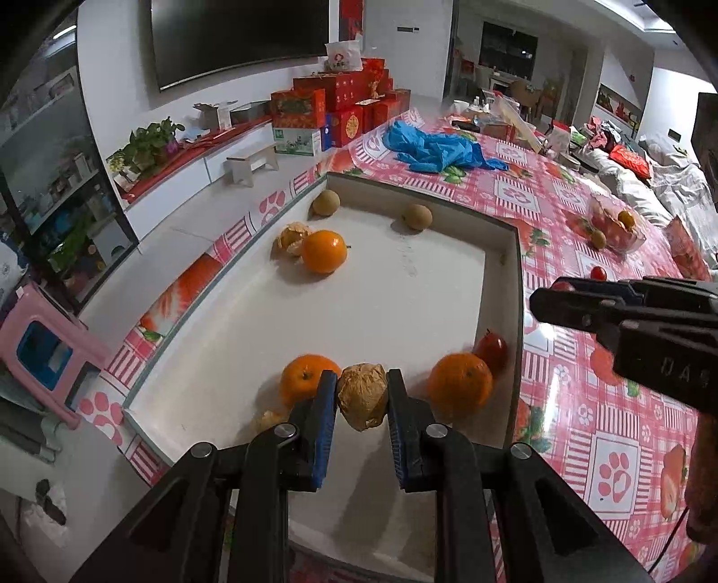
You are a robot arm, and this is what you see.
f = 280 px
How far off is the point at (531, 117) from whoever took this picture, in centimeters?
About 329.1 cm

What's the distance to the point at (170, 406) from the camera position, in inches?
About 5.8 in

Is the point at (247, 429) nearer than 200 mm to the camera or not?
Yes

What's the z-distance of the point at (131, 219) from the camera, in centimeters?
About 92.9 cm

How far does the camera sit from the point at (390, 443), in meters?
About 0.147 m

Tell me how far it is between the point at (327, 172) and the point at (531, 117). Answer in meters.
About 5.302 m

